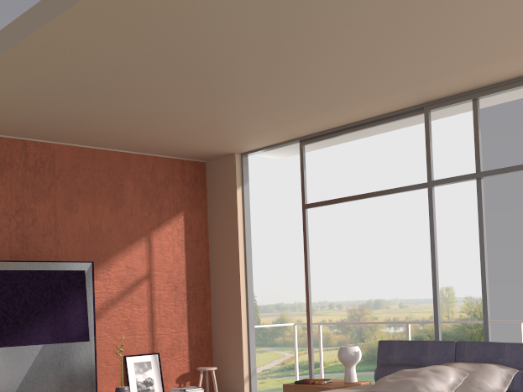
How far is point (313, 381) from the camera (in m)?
7.103
